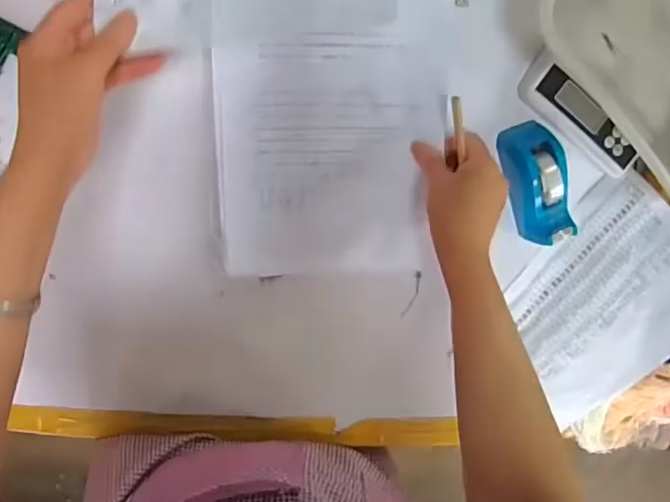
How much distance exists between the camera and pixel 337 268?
1.973 ft

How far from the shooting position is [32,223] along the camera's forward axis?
1.079ft

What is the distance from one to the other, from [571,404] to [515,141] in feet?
1.156

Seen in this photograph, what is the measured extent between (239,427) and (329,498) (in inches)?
7.57

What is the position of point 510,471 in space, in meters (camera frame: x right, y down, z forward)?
(0.132, 0.158, 0.403)

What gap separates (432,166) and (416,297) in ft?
0.528

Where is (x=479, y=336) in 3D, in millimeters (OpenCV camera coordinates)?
(116, 67, 467)

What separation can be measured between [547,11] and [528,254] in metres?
0.283

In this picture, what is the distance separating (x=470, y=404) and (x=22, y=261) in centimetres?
33.8

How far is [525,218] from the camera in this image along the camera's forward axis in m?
0.586

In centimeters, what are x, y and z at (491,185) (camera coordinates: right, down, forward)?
(13.9, -5.8, 51.6)

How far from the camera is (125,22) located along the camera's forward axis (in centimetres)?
37.0

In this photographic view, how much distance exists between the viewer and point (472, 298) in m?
0.480

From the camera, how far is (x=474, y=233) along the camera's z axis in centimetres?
50.4

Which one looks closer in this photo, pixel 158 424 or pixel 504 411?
pixel 504 411

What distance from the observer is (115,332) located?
0.590 meters

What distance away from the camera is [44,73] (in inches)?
12.65

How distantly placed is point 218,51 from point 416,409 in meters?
0.453

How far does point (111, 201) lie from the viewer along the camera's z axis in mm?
535
